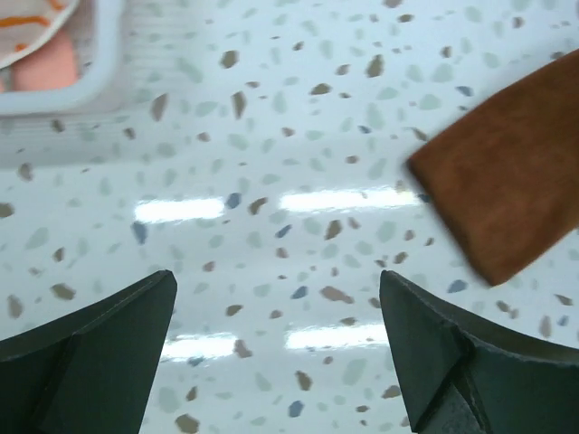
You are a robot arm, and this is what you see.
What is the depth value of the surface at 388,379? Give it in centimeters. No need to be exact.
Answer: About 32 centimeters from the camera.
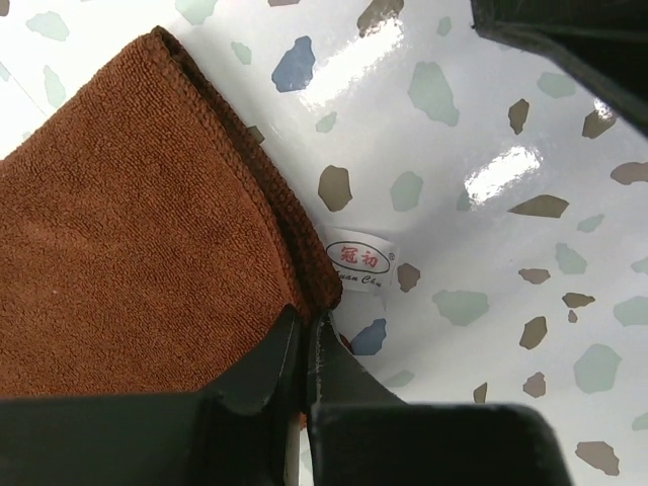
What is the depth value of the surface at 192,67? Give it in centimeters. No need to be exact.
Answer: About 13 centimeters from the camera.
